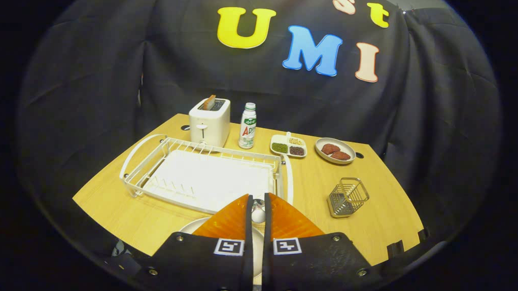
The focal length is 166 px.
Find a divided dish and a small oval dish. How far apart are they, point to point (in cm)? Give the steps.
Divided dish: pixel (289, 145), depth ≈ 70.3 cm
Small oval dish: pixel (335, 150), depth ≈ 69.8 cm
Gap across the image ≈ 22.1 cm
Depth gap = 70.3 - 69.8 = 0.5 cm
Straight-line distance = √(gap across the image² + depth gap²) = √(22.1² + 0.5²) = 22.1 cm
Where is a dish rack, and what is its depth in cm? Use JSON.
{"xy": [206, 172], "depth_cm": 47.0}
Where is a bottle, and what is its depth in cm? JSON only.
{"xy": [247, 126], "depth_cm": 58.0}
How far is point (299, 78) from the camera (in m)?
0.88
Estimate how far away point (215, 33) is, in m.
0.76
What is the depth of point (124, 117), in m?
0.75
